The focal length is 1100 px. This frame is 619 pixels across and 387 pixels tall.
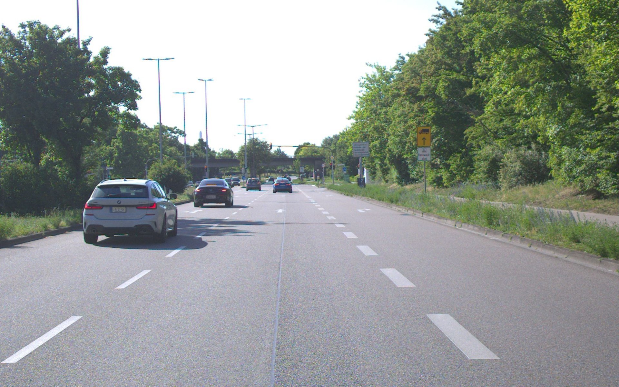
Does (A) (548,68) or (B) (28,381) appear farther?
(A) (548,68)

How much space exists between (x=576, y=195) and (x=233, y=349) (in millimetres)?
33515

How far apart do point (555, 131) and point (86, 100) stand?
18.8 metres

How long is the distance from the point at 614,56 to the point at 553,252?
8526mm

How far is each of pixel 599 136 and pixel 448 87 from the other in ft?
106

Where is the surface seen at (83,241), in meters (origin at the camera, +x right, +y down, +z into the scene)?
(-5.34, 1.22, 26.30)

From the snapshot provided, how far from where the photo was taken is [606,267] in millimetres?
17777

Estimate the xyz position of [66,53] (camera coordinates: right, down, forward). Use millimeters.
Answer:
(-8228, -4612, 37676)

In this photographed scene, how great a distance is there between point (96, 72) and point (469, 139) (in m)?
32.6

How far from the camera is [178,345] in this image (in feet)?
33.1

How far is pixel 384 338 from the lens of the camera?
34.4 feet

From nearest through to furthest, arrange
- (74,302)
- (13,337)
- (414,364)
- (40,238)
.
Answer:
1. (414,364)
2. (13,337)
3. (74,302)
4. (40,238)

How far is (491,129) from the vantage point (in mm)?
57489

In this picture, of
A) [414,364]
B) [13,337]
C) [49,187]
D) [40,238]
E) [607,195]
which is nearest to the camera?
[414,364]

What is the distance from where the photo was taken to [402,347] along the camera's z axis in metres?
9.88

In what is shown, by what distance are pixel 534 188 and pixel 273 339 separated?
38.5 metres

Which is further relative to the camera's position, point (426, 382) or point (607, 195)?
point (607, 195)

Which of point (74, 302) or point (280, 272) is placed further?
point (280, 272)

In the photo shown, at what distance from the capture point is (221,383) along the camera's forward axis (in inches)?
321

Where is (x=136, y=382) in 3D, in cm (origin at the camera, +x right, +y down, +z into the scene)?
(-128, 143, 827)

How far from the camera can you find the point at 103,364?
29.6ft

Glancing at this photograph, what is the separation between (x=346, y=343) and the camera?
33.4ft

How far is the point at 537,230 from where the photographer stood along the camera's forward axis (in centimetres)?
2511
